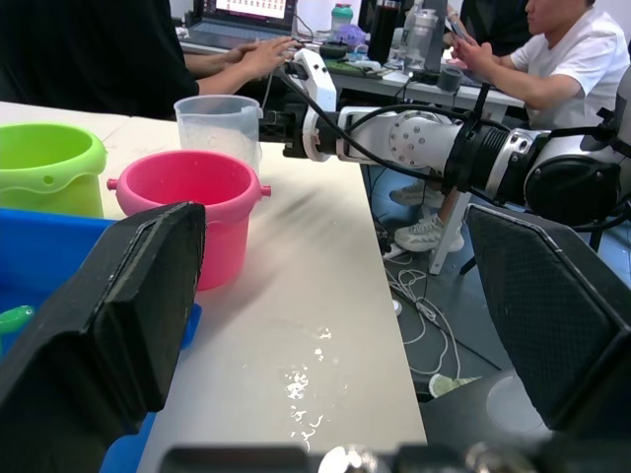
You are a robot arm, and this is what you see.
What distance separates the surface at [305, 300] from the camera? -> Approximately 0.337 m
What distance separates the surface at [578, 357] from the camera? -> Approximately 0.061 m
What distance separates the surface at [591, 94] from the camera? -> Approximately 1.035 m
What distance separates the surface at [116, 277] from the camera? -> Approximately 0.061 m
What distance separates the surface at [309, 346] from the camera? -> Approximately 0.295 m
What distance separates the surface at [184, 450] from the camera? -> Approximately 0.046 m
